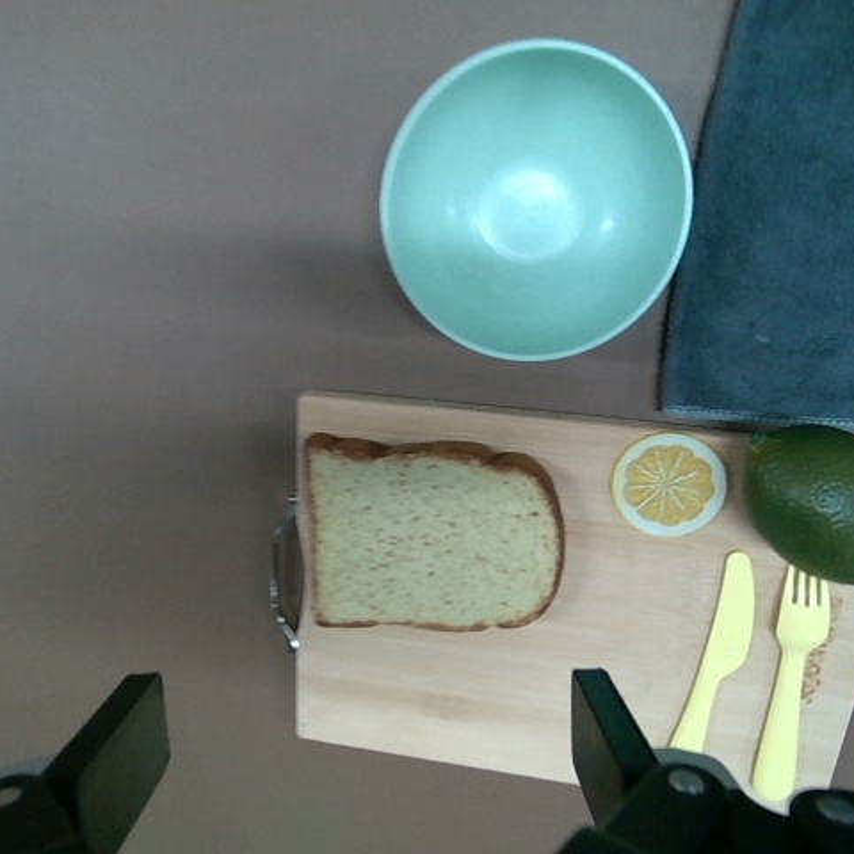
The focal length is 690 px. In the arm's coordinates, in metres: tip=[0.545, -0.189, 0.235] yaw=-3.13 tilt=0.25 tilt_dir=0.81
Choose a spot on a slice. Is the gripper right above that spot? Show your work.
Slice: at (436, 534)
Spot straight below the gripper: (463, 418)
Error right in the image ≈ -0.013 m
Error up in the image ≈ -0.062 m
Image right, in the arm's axes = (cos(yaw), sin(yaw)) = (cos(-3.13), sin(-3.13)) = (-1.000, -0.012)
Image up, in the arm's axes = (-sin(yaw), cos(yaw)) = (0.012, -1.000)
Move = error right × image right + error up × image up = -0.013 × (-1.000, -0.012) + (-0.062) × (0.012, -1.000) = (0.012, 0.062) m
New position = tip + move = (0.545, -0.189) + (0.012, 0.062) = (0.557, -0.127) m
Length of the move = √(0.012² + 0.062²) = 0.063 m
Lined up (within 0.02 m)? 0.063 ≥ 0.02, so no
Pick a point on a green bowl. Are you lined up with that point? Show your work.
Green bowl: at (536, 194)
Spot straight below the gripper: (463, 418)
Error right in the image ≈ 0.035 m
Error up in the image ≈ 0.117 m
Image right, in the arm's axes = (cos(yaw), sin(yaw)) = (cos(-3.13), sin(-3.13)) = (-1.000, -0.012)
Image up, in the arm's axes = (-sin(yaw), cos(yaw)) = (0.012, -1.000)
Move = error right × image right + error up × image up = 0.035 × (-1.000, -0.012) + 0.117 × (0.012, -1.000) = (-0.034, -0.117) m
New position = tip + move = (0.545, -0.189) + (-0.034, -0.117) = (0.511, -0.306) m
Length of the move = √((-0.034)² + (-0.117)²) = 0.122 m
Lined up (within 0.02 m)? 0.122 ≥ 0.02, so no
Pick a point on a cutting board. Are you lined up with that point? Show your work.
Cutting board: at (475, 698)
Spot straight below the gripper: (463, 418)
Error right in the image ≈ 0.010 m
Error up in the image ≈ -0.181 m
Image right, in the arm's axes = (cos(yaw), sin(yaw)) = (cos(-3.13), sin(-3.13)) = (-1.000, -0.012)
Image up, in the arm's axes = (-sin(yaw), cos(yaw)) = (0.012, -1.000)
Move = error right × image right + error up × image up = 0.010 × (-1.000, -0.012) + (-0.181) × (0.012, -1.000) = (-0.012, 0.181) m
New position = tip + move = (0.545, -0.189) + (-0.012, 0.181) = (0.533, -0.008) m
Length of the move = √((-0.012)² + 0.181²) = 0.181 m
Lined up (within 0.02 m)? 0.181 ≥ 0.02, so no
